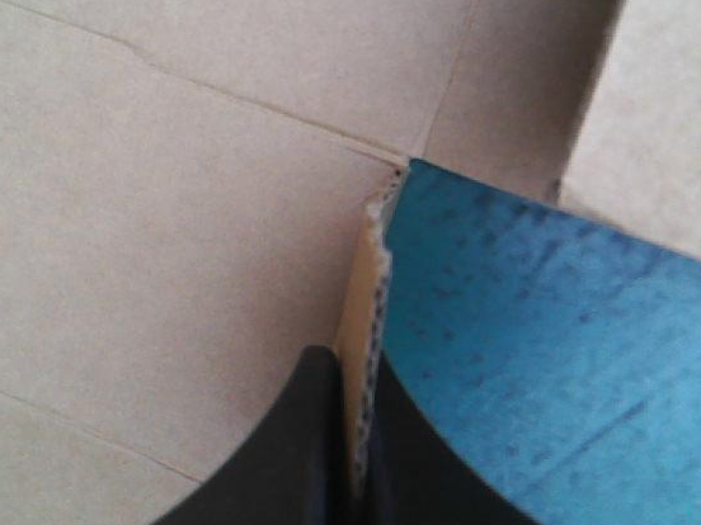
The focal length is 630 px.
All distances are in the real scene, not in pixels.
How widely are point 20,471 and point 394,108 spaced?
0.477 feet

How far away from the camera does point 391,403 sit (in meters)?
0.097

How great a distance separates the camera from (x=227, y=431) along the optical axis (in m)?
0.174

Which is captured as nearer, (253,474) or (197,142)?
(253,474)

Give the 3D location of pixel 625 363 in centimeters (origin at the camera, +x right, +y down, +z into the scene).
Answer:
(6.5, 2.4, 15.4)

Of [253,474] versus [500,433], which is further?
[500,433]

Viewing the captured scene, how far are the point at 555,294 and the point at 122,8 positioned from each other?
0.129 meters

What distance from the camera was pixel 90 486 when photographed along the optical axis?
0.589ft

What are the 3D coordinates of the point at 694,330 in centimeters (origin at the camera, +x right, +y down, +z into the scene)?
(8.0, 1.6, 15.0)

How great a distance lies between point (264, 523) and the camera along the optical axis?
6.7cm

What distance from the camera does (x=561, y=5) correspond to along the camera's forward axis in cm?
14.3

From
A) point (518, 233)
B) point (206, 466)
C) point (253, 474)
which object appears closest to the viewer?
point (253, 474)

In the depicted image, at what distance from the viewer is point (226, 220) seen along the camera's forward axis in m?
0.163

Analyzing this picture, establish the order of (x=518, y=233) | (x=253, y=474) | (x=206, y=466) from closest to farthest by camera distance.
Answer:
(x=253, y=474) < (x=518, y=233) < (x=206, y=466)

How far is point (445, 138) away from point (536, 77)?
0.025m

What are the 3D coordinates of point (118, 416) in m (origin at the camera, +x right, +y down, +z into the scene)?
(-0.064, 0.042, 0.175)

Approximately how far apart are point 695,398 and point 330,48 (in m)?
0.121

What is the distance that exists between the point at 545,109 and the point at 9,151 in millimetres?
139

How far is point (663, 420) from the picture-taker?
0.156m

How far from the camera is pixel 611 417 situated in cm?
15.7

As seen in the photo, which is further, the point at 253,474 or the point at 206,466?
the point at 206,466

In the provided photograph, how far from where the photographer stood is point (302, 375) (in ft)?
0.344

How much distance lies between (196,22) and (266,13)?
0.018 m
